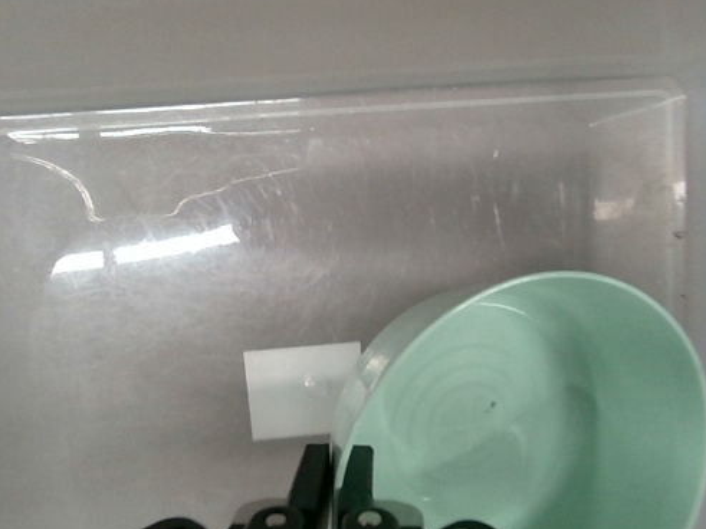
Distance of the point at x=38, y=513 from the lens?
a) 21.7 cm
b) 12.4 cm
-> a) 21.7 cm
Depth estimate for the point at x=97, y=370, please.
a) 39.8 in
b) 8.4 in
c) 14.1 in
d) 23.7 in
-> b) 8.4 in
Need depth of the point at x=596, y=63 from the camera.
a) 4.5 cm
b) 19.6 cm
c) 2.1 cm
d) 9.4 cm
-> b) 19.6 cm
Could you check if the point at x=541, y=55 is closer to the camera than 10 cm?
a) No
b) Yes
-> a) No
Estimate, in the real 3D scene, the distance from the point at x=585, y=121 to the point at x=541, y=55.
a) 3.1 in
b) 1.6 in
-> b) 1.6 in
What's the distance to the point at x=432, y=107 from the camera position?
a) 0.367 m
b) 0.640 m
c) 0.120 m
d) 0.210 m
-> d) 0.210 m
